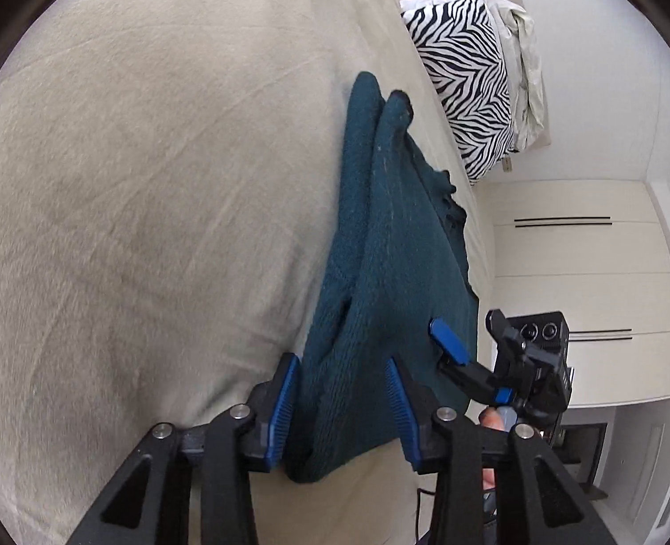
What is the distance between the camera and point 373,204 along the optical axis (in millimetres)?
136

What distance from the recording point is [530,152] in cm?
166.8

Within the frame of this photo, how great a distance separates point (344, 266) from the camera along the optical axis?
12.2cm

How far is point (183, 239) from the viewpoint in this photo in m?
0.066

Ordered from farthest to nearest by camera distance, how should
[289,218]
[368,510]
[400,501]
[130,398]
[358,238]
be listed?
[400,501] > [368,510] > [358,238] > [289,218] > [130,398]

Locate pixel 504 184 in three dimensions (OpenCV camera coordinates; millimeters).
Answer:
(1555, -840, 2079)

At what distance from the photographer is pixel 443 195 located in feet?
1.045

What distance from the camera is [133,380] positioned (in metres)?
0.050

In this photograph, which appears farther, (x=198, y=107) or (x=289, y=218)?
(x=289, y=218)

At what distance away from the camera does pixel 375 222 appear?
0.132 meters

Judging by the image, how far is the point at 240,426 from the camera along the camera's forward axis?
64 mm

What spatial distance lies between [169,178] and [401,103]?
172 mm

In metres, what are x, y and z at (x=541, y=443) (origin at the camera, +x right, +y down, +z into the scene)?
(0.061, 0.049, 0.051)

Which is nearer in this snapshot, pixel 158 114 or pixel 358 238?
pixel 158 114

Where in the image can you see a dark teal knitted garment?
[385, 232]

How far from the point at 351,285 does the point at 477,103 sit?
2.444 ft

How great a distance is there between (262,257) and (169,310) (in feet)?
0.124

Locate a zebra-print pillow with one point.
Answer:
(465, 86)

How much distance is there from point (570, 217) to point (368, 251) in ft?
8.150

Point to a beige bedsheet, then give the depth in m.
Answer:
(142, 205), 0.055 m
